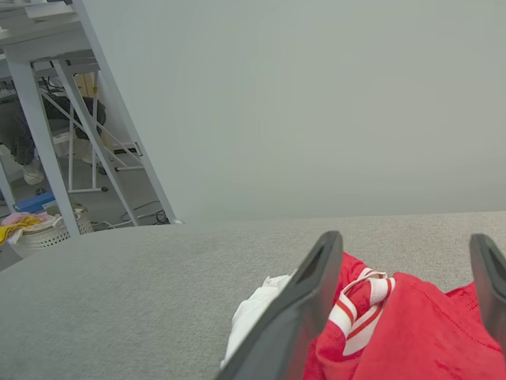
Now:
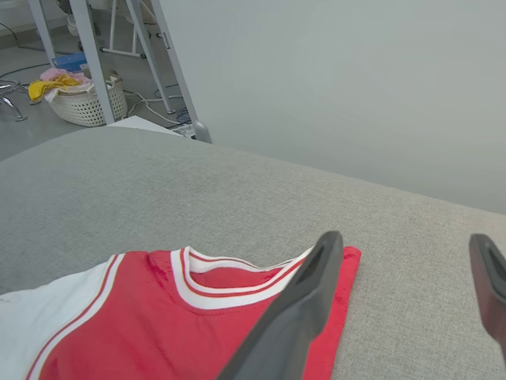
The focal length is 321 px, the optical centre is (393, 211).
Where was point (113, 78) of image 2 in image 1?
[78, 210]
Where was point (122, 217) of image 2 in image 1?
[126, 289]
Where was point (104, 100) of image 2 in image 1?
[74, 229]
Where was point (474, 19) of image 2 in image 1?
[415, 62]
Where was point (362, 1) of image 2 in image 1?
[318, 71]
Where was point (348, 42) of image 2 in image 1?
[313, 108]
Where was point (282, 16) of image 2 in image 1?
[249, 99]
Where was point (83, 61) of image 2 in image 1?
[46, 200]
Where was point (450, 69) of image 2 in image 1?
[406, 107]
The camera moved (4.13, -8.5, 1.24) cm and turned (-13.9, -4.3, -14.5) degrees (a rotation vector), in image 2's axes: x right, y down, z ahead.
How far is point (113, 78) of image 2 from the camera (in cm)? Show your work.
Same point in image 1: (78, 210)
Lens distortion: too large to triangulate
Depth by eye ~ 129.4 cm
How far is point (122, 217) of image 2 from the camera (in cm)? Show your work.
Same point in image 1: (126, 289)
Lens distortion: too large to triangulate
Depth by eye ~ 37.9 cm
